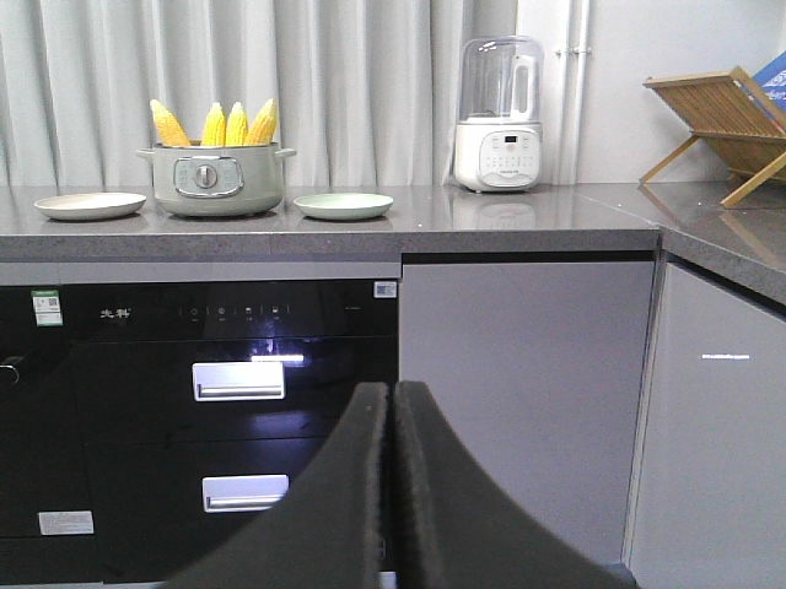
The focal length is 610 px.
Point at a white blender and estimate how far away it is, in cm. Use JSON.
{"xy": [498, 129], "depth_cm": 144.0}
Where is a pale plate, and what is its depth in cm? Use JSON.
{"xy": [348, 211], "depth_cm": 111.9}
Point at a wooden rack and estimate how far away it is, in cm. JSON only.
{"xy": [727, 111], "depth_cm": 133.4}
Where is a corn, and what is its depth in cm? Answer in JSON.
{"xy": [170, 129], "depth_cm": 118.3}
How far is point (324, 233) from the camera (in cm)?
104.6
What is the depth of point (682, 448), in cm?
103.8
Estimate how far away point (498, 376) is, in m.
1.147
